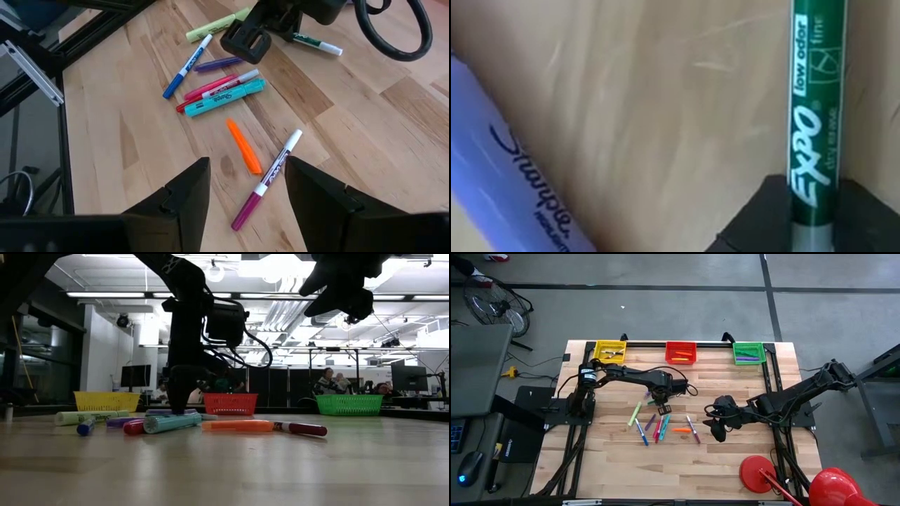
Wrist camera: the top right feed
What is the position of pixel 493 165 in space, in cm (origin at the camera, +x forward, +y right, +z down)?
(10.5, -3.6, 0.8)

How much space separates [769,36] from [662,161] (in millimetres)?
36

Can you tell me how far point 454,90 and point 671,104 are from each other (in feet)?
0.136

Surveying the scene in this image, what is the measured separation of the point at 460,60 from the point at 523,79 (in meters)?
0.013

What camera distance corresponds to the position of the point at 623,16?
9.5 cm

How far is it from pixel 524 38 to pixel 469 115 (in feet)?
0.060

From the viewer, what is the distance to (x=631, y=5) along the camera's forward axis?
0.093m

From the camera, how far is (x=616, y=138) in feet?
0.347

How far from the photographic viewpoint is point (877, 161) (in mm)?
91

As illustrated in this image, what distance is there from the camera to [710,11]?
0.089 meters

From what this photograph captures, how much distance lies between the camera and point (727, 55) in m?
0.092

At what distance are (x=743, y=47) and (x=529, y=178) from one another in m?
0.053

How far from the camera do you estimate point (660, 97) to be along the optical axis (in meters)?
0.099

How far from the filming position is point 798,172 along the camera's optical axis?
8.5cm

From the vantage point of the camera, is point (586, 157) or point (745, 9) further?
point (586, 157)

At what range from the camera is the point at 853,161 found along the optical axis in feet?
0.305

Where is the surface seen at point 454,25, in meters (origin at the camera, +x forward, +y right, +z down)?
(0.106, -0.043, -0.020)

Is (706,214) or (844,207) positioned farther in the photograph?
(706,214)

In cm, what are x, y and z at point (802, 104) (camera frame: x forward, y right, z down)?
(8.1, 2.2, -0.4)

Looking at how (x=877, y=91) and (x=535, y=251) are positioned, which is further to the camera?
(x=535, y=251)

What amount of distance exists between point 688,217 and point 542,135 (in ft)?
0.118
